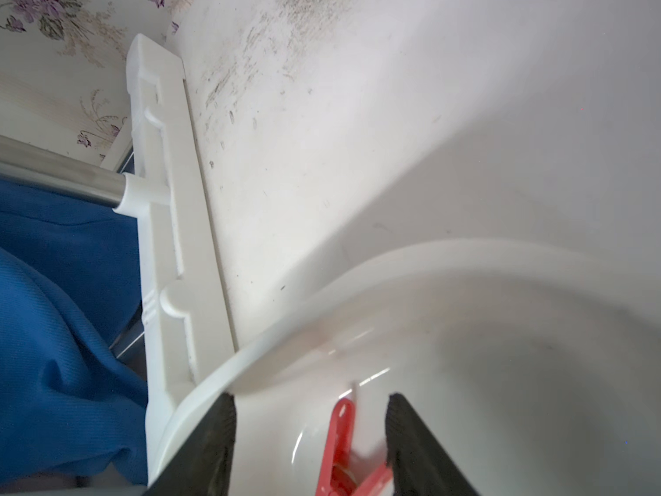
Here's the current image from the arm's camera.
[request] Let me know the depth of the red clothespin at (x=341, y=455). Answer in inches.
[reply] Around 5.0 inches.
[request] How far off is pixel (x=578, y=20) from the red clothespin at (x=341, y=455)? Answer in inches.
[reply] I'd say 7.0 inches.
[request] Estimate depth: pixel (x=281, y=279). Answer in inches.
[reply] Roughly 6.7 inches from the viewpoint.
